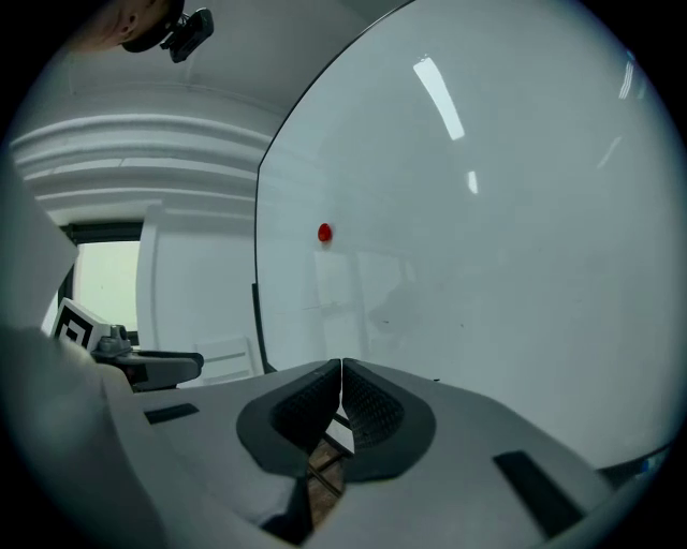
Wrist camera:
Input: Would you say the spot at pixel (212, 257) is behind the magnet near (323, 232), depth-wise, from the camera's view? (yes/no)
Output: Yes
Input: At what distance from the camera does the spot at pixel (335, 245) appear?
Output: The spot at pixel (335, 245) sits about 25.2 centimeters away.
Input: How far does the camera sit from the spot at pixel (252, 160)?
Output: 87.7 centimeters or so.
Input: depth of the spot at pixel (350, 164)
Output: About 22.1 centimeters.
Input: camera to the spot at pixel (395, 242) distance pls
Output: I'd say 17.7 centimeters.
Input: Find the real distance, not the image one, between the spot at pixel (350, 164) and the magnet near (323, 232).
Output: Approximately 11.5 centimeters.
